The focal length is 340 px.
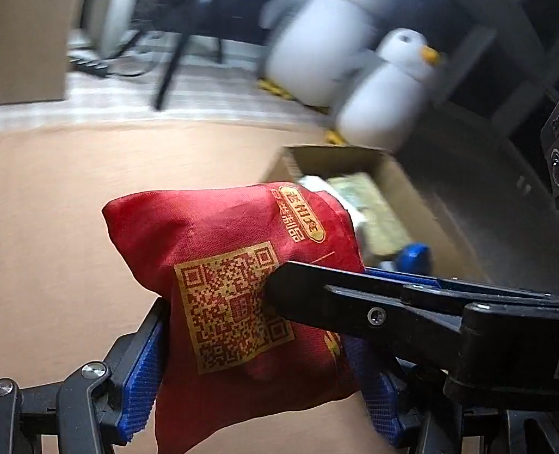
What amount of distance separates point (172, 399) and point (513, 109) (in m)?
1.679

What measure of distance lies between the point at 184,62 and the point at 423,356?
502 millimetres

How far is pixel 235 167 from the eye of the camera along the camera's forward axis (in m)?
0.358

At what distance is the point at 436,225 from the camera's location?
1.183ft

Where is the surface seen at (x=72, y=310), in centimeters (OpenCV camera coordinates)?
(-14.5, 6.0, 19.9)

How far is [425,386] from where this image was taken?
7.3 centimetres

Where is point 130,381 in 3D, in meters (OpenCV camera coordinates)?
(-0.037, 0.039, 0.072)

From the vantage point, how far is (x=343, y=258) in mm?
131

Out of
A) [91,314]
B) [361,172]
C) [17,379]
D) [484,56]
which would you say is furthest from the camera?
[484,56]

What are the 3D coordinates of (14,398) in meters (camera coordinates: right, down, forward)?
(-0.064, 0.043, 0.055)

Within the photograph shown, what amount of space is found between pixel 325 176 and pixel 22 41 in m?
0.369

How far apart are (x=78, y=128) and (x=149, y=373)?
302 mm

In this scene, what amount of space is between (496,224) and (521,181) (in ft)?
2.117

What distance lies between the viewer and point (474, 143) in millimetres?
933

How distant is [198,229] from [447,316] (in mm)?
76

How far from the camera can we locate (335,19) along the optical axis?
0.412 m

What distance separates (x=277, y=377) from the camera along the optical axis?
107 mm

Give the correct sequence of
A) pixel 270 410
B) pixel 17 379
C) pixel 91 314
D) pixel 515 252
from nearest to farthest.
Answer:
pixel 270 410
pixel 17 379
pixel 91 314
pixel 515 252

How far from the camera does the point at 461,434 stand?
0.182 feet

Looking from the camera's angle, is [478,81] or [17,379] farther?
[478,81]

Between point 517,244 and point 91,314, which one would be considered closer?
point 91,314

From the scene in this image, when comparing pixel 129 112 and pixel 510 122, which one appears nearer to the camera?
pixel 129 112

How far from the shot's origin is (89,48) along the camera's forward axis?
367 mm
